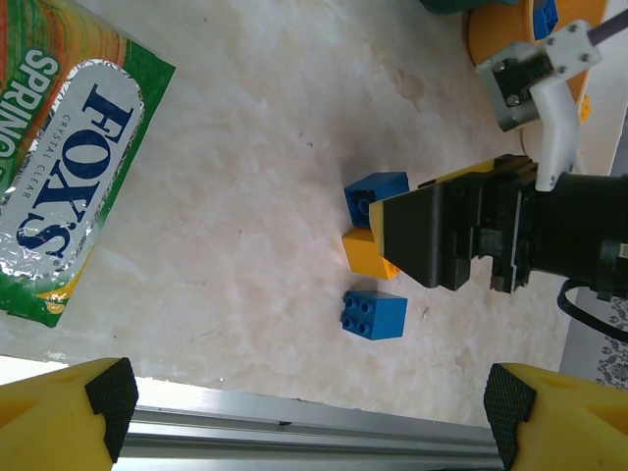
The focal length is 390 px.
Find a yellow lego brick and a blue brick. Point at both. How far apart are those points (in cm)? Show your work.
Yellow lego brick: at (367, 262), depth ≈ 29.2 cm
Blue brick: at (374, 316), depth ≈ 28.8 cm
Offset in the image plane ≈ 4.0 cm
Depth offset = 29.2 - 28.8 = 0.4 cm
Total distance = √(offset in the image plane² + depth offset²) = √(4.0² + 0.4²) = 4.0 cm
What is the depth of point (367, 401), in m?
0.342
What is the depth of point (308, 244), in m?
0.281
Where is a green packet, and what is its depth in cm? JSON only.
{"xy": [81, 87], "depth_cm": 16.2}
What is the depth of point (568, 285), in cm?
21.8
